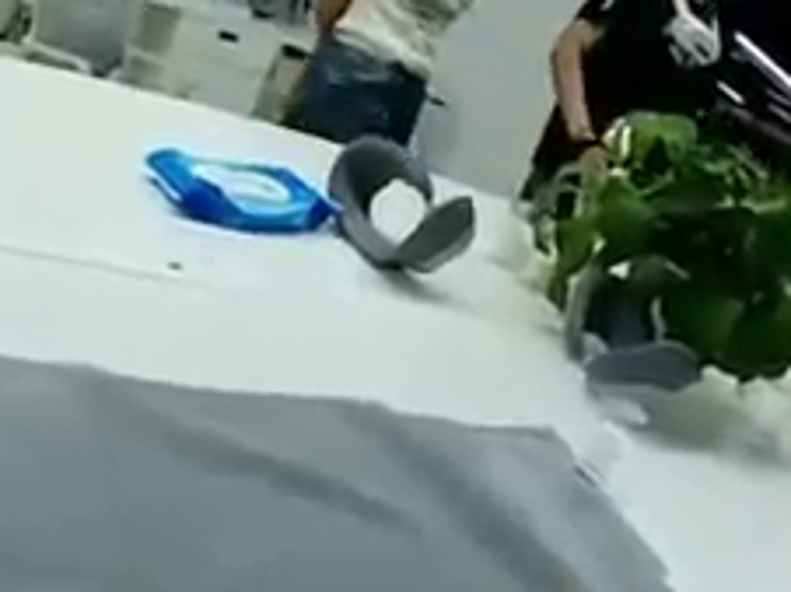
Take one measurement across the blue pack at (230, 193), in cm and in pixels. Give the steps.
Real size ≈ 19.0 cm
Opposite edges: (152, 180), (335, 211)
Apparent size = √((335 − 152)² + (211 − 180)²) = 186 px
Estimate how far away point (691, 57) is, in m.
1.464
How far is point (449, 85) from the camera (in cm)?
331.8
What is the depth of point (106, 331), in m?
0.442
